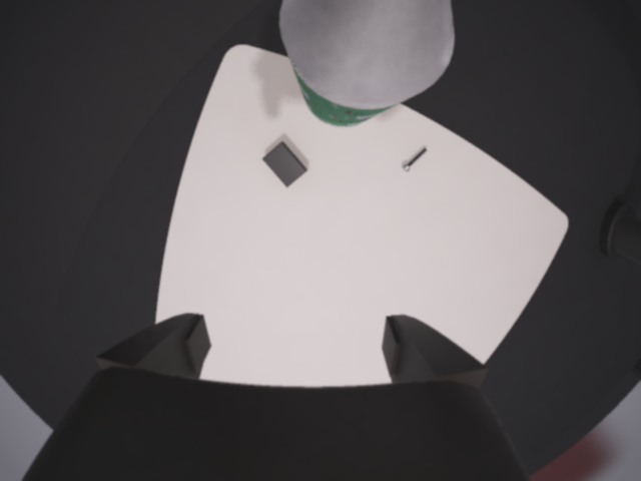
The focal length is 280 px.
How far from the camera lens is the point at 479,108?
0.220 metres

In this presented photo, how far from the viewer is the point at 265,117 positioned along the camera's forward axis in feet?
0.741

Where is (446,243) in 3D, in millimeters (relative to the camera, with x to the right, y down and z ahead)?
(125, 2, 263)

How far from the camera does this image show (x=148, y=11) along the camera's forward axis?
69.4 centimetres

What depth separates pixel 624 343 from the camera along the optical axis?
1.121 feet

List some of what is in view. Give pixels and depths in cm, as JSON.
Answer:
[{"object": "block", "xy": [284, 163], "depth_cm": 22.6}, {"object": "bolt", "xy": [414, 160], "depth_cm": 23.2}, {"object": "bottle", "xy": [365, 53], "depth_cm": 6.9}]

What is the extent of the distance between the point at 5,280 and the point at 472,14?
261.4cm

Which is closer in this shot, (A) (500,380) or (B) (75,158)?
(A) (500,380)

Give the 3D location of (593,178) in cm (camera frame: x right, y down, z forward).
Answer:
(34.8, -7.9, 23.5)

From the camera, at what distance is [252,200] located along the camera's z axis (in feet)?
0.820

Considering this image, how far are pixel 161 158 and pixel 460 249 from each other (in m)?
0.309

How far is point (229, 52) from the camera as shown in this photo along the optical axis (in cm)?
20.5

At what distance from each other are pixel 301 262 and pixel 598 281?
44.9 centimetres

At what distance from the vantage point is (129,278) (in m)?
0.278

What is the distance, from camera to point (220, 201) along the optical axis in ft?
0.820

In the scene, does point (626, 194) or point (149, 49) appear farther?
point (149, 49)

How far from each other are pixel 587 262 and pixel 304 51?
437mm

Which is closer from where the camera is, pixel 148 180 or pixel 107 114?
pixel 148 180
